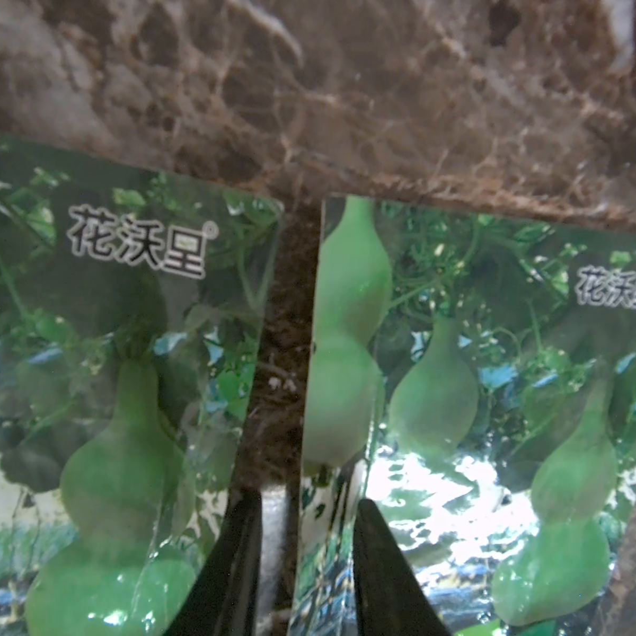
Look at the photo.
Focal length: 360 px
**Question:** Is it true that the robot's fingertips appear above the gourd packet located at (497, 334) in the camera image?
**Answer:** No.

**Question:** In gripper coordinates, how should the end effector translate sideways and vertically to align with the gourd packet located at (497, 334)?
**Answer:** The gripper should go 5.1 centimeters to the right and 4.2 centimeters up.

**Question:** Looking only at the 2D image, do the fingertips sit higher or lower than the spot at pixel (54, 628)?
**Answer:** The fingertips are higher in the 2D image.

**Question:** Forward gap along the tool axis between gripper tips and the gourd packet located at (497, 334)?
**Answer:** 2.0 centimeters forward.

